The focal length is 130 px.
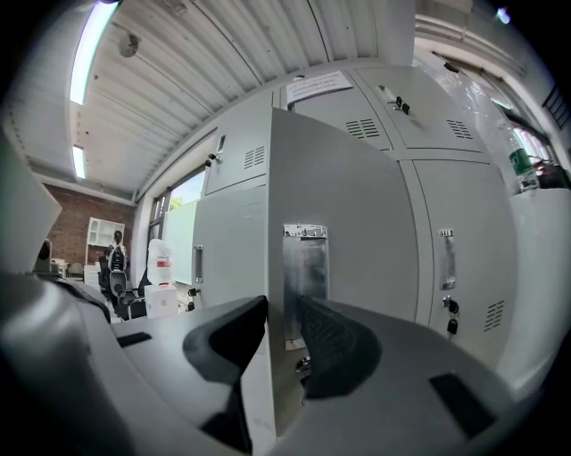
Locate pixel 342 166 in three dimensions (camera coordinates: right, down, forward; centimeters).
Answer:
(6.7, -7.5, 14.1)

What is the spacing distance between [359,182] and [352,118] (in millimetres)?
255

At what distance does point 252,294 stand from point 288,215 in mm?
241

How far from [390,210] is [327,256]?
0.394 ft

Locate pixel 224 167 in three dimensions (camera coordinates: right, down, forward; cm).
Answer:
(-20.1, -20.8, 40.4)

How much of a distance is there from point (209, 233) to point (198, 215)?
0.093m

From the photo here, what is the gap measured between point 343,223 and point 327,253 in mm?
36

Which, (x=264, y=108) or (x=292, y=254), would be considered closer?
(x=292, y=254)

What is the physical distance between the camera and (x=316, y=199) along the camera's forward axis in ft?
0.411

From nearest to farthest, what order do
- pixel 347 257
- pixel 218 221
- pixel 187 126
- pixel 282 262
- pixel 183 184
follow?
pixel 282 262 < pixel 347 257 < pixel 218 221 < pixel 187 126 < pixel 183 184

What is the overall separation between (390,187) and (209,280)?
0.442 metres

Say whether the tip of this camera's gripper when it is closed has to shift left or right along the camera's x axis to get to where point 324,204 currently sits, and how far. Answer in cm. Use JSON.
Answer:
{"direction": "right", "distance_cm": 4.6}

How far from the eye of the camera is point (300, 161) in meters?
0.126

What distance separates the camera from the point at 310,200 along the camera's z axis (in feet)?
0.404

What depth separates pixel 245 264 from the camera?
301 mm

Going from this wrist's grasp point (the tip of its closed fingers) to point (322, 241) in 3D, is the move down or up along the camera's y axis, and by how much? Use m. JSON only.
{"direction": "up", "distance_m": 0.042}

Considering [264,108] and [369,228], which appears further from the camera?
[264,108]

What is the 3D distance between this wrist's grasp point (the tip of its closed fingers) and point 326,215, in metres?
0.084

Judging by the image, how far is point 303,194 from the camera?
0.400 ft

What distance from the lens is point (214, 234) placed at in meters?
0.349

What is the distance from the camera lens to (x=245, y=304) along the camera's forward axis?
0.085 m

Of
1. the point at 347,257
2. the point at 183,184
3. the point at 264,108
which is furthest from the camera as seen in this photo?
the point at 183,184

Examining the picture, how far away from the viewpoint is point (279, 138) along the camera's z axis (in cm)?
12.4

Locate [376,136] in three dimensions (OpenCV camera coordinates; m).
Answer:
(0.202, -0.205, 0.226)

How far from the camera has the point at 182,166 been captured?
1767 millimetres

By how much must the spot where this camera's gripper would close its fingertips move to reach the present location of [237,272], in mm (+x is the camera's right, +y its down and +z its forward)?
(-105, 47, 198)

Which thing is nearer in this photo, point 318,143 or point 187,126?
point 318,143
